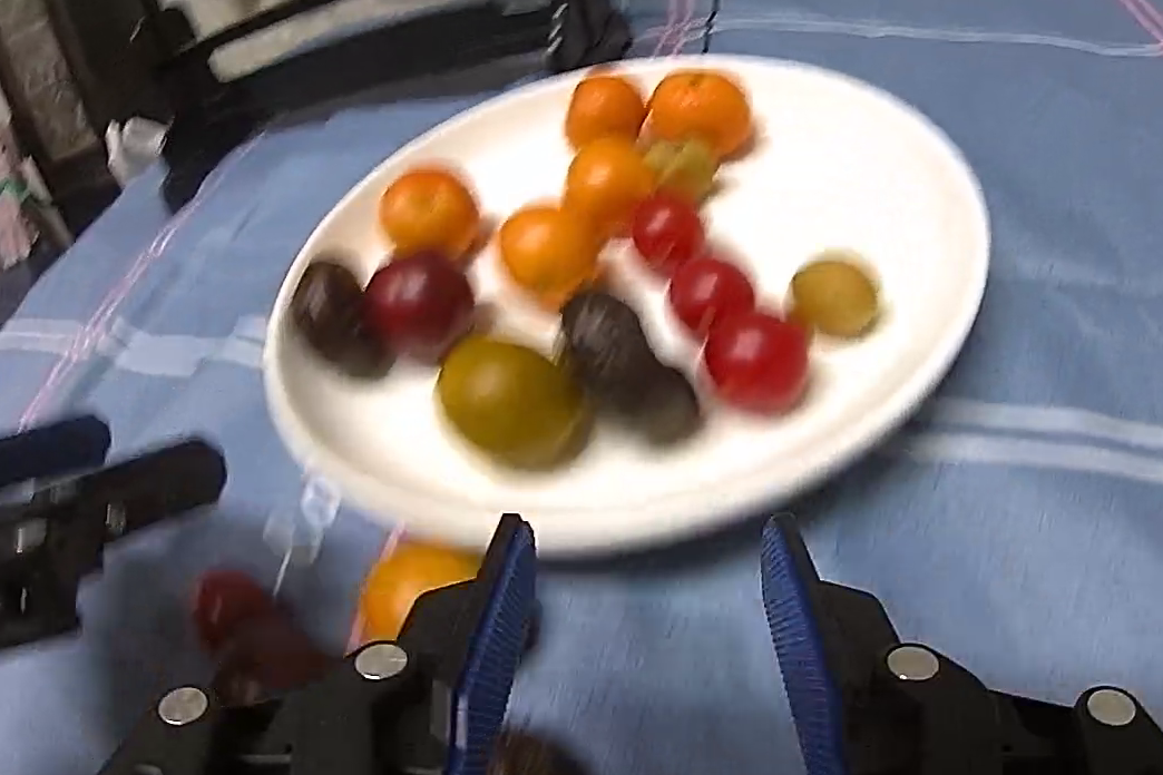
**If this image were projected onto a thin translucent screen, which side of the red cherry tomato near column 754, row 357 would the red fruit near column 420, row 297 seem to be on, right or left, to someone standing beside the projector?**
left

**If the camera pans steadily, which direction, right or left, makes the white plate near column 841, row 166 drop out of view soonest?**
left

**Suppose the robot picks up the red fruit near column 420, row 297, then the red cherry tomato near column 754, row 357. Which way does its hand move between the picks, left or right?**
right

